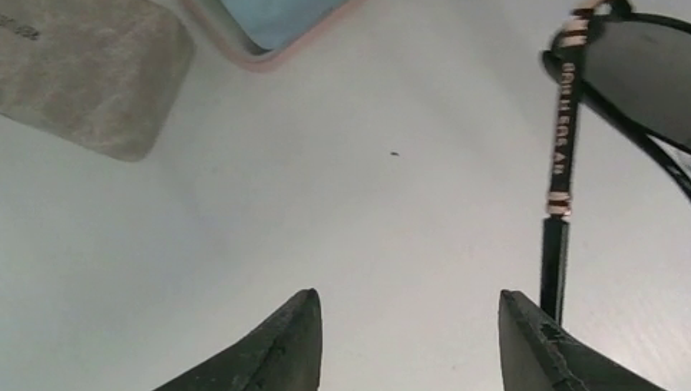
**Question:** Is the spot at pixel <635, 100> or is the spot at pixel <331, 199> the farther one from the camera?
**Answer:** That's the spot at pixel <331, 199>.

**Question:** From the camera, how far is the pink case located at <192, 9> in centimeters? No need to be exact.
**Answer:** The pink case located at <192, 9> sits about 30cm away.

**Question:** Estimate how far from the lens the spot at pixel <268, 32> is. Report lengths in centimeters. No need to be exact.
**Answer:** The camera is 30cm from the spot at pixel <268, 32>.

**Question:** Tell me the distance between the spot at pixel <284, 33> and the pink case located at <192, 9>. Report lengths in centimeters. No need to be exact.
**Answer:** Estimated: 4cm.

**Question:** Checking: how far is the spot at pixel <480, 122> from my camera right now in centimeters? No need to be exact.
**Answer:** It's about 30cm away.

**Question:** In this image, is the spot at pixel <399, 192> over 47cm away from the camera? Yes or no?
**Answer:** no

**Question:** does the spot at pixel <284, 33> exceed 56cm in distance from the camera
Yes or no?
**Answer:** no

